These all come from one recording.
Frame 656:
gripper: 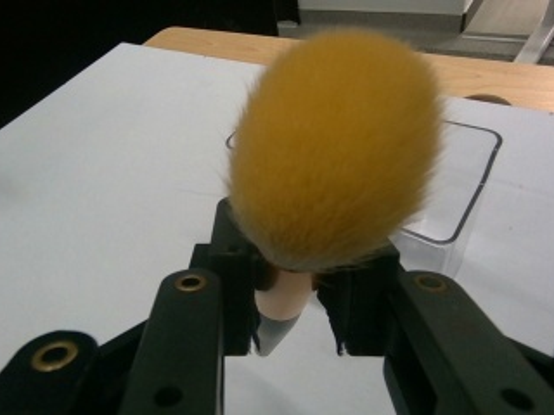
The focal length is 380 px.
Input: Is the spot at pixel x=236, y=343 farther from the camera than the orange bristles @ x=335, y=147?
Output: Yep
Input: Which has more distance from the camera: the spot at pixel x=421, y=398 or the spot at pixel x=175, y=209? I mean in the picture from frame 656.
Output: spot at pixel x=175, y=209
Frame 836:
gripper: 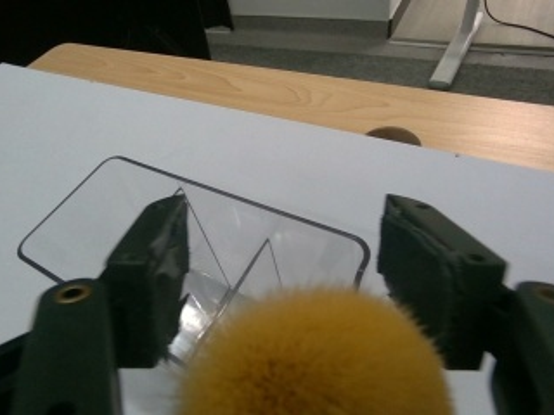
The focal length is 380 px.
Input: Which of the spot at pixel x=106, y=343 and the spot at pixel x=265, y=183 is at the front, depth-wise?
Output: spot at pixel x=106, y=343
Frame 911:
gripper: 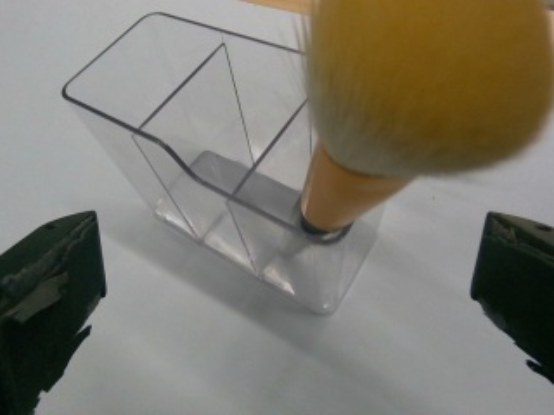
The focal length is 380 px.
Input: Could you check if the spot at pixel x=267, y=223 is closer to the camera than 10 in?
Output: Yep
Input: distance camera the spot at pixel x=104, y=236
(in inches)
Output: 9.1
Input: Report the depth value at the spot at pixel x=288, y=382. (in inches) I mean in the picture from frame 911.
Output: 7.0
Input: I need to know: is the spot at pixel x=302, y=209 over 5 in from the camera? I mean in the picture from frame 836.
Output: Yep
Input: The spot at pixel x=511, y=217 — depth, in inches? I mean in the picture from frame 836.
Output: 9.5
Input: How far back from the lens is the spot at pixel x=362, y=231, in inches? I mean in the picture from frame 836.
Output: 9.9
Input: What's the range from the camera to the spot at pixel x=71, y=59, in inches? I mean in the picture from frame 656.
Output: 38.7
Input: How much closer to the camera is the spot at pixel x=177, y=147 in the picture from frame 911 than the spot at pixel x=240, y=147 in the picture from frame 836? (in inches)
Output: 5.7
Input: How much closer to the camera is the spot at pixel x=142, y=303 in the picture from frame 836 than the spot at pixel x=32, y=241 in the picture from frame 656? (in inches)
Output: 10.8
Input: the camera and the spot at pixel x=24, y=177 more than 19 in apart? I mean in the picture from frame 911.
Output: Nope
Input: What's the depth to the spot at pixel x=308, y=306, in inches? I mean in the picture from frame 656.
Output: 9.9
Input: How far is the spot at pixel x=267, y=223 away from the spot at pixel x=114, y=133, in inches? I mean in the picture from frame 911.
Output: 2.9
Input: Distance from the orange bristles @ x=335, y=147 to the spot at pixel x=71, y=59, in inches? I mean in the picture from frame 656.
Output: 45.4
